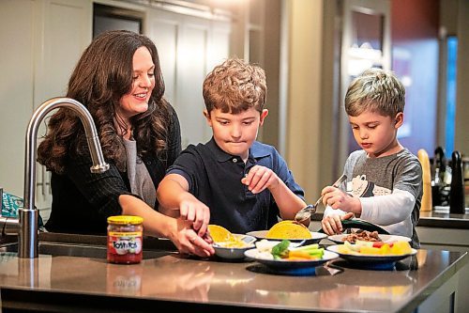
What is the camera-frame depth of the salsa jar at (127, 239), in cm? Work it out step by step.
Edges: (124, 215), (124, 264)
Real size parallel to the image plane ≈ 10.6 cm
Size in the image = 264 - 215 = 49 px
Focal length ≈ 870 px
Distance from the camera = focal length × real size / size in the image = 870 × 10.6 / 49 = 188.2 cm
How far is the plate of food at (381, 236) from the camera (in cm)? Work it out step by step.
Edges: (328, 239), (408, 237)
Real size parallel to the image plane ≈ 19.5 cm
Size in the image = √((408 - 328)² + (239 - 237)²) = 80 px
Distance from the camera = focal length × real size / size in the image = 870 × 19.5 / 80 = 212.1 cm
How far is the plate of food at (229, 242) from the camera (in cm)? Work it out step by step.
Edges: (207, 230), (254, 246)
Real size parallel to the image plane ≈ 11.4 cm
Size in the image = √((254 - 207)² + (246 - 230)²) = 50 px
Distance from the camera = focal length × real size / size in the image = 870 × 11.4 / 50 = 198.4 cm
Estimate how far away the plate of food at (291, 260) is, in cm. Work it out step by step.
Edges: (247, 249), (333, 260)
Real size parallel to the image plane ≈ 18.2 cm
Size in the image = √((333 - 247)² + (260 - 249)²) = 87 px
Distance from the camera = focal length × real size / size in the image = 870 × 18.2 / 87 = 182.0 cm
